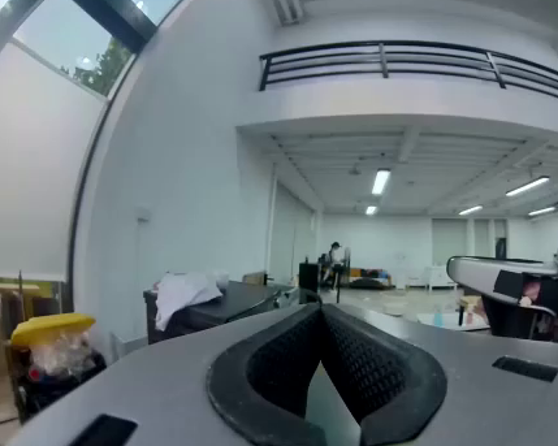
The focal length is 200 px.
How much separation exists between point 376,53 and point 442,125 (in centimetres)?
129.6

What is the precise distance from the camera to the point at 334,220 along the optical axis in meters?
6.578

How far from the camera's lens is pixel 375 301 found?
4532 mm

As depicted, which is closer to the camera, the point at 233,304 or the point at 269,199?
the point at 233,304

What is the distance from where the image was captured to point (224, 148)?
6.656 feet

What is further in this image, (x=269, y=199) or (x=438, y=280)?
(x=438, y=280)

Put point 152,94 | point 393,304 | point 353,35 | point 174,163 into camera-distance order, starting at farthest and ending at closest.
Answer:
point 393,304 → point 353,35 → point 174,163 → point 152,94

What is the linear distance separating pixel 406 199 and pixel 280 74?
4.700 m

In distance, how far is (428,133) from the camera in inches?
77.50

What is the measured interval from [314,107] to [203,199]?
4.681 feet

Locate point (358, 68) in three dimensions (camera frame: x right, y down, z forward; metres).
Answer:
(0.909, -1.913, 1.873)

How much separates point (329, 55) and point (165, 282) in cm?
296.1

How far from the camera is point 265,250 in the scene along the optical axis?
3065mm

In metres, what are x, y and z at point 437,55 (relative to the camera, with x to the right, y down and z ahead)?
(1.874, -2.090, 1.436)

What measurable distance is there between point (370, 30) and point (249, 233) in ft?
11.557

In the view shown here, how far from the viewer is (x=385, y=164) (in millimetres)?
3074

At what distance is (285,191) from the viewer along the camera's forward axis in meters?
4.252

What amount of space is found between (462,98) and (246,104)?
2.391 m

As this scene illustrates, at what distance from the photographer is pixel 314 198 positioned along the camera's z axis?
18.686 feet

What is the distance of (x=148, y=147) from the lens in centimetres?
125.5

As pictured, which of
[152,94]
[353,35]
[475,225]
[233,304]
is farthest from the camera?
[475,225]

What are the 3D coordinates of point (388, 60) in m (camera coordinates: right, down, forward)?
(1.263, -2.005, 1.711)

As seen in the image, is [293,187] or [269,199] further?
[293,187]
